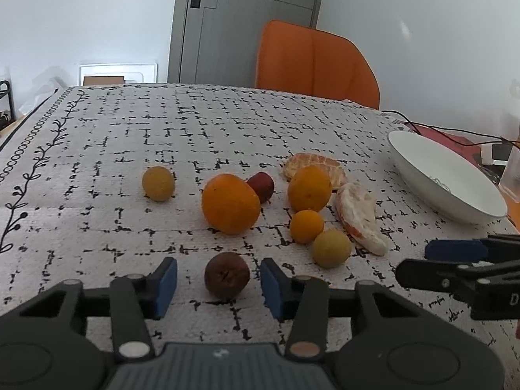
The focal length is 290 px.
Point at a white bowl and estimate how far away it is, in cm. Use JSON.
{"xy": [450, 183], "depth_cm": 33.3}
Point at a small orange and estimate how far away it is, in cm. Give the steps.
Pixel: (230, 204)
Edge pixels: (202, 191), (257, 218)
Span in pixels = √((257 - 202)² + (218 - 191)²) = 61 px
True span ≈ 4.1 cm
Distance from the camera = focal length × true span / span in pixels = 290 × 4.1 / 61 = 19.5 cm
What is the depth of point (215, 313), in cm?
15.1
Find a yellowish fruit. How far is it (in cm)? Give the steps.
Pixel: (159, 183)
Edge pixels: (158, 166), (158, 201)
Span in pixels = 201 - 166 = 35 px
True span ≈ 2.7 cm
Distance from the camera = focal length × true span / span in pixels = 290 × 2.7 / 35 = 22.4 cm
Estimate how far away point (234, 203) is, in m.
0.19
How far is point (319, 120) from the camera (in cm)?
43.9
